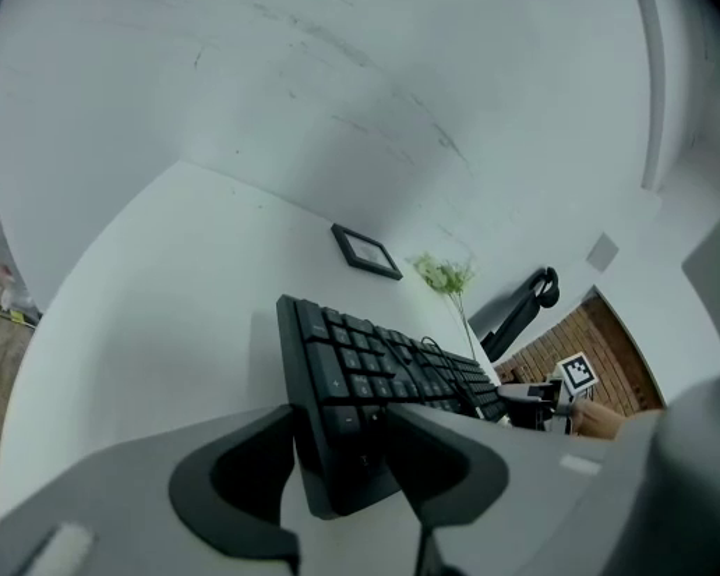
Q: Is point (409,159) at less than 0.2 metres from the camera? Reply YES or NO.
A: NO.
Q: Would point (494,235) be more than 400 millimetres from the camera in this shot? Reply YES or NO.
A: YES.
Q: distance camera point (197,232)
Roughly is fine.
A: About 21 centimetres.
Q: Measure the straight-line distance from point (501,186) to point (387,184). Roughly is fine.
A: Straight line: 35 centimetres.
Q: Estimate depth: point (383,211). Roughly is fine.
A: Maybe 48 centimetres.
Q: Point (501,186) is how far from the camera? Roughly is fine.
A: The depth is 51 centimetres.
